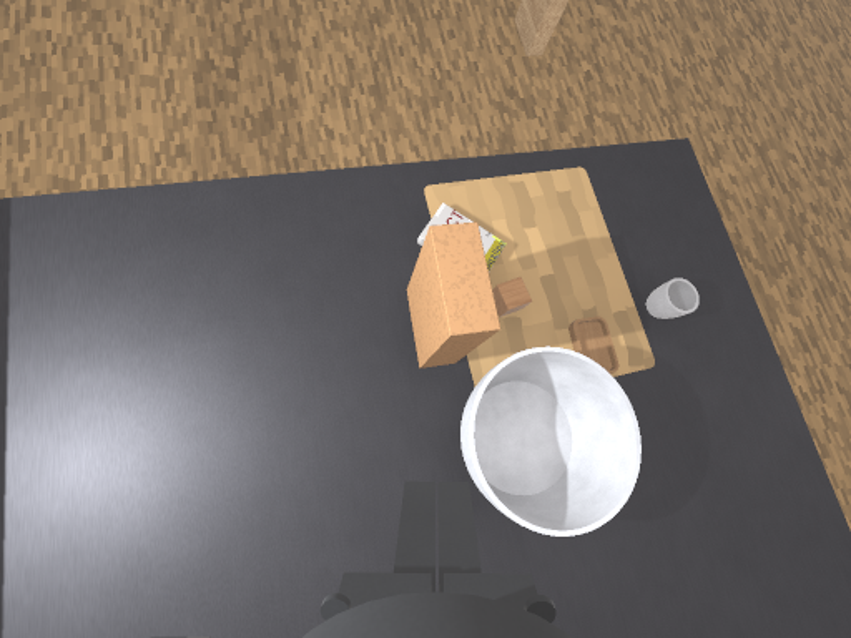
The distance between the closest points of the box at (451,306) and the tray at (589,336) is 151 millimeters.
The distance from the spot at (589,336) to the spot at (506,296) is 124 millimeters.
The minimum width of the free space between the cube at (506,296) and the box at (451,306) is 58 millimeters.
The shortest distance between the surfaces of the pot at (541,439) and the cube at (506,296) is 62 millimeters.
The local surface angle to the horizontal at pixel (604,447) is 79 degrees.
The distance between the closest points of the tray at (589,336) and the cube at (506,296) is 63 millimeters.
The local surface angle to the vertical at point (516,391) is 89 degrees.
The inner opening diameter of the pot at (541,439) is 158 millimeters.
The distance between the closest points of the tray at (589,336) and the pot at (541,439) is 38 millimeters.
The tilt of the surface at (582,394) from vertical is 12 degrees.
